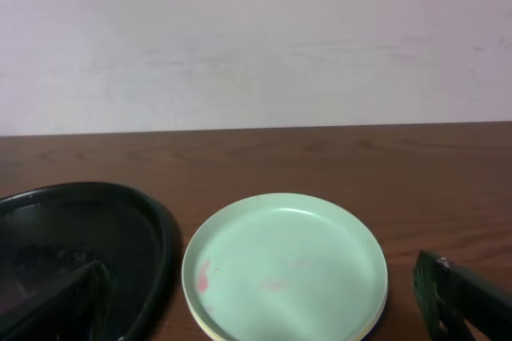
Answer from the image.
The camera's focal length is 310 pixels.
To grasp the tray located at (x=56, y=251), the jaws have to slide left.
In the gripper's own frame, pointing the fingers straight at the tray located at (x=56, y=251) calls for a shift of 0.230 m to the left and 0.164 m down.
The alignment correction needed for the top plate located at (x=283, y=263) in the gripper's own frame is 0.029 m to the right and 0.141 m down.
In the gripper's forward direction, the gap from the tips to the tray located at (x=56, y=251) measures 0.210 m.
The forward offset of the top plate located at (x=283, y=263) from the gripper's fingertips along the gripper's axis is 0.167 m.
